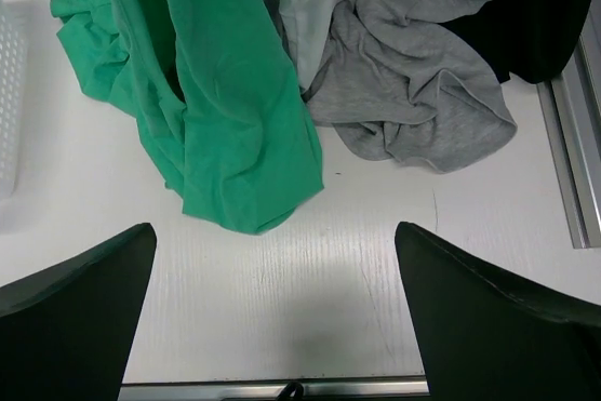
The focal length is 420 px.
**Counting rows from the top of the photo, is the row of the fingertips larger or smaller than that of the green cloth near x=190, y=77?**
larger

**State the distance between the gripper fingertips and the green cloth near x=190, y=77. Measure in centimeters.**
around 15.6 cm

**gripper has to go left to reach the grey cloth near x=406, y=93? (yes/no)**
no

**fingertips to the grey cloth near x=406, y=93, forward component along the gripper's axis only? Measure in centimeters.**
around 24.2 cm

